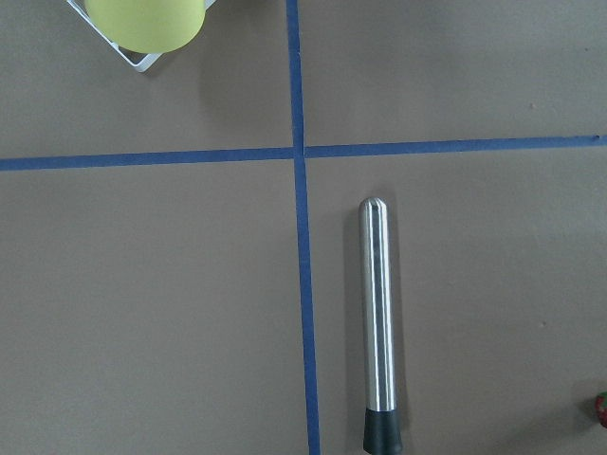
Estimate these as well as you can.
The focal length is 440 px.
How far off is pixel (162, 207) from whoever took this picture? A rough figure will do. about 37 centimeters
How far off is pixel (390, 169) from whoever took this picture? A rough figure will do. about 38 centimeters
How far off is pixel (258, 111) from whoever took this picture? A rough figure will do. about 37 centimeters
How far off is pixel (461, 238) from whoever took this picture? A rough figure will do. about 38 centimeters
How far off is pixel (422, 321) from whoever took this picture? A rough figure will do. about 38 centimeters
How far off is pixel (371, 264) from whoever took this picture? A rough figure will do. about 36 centimeters
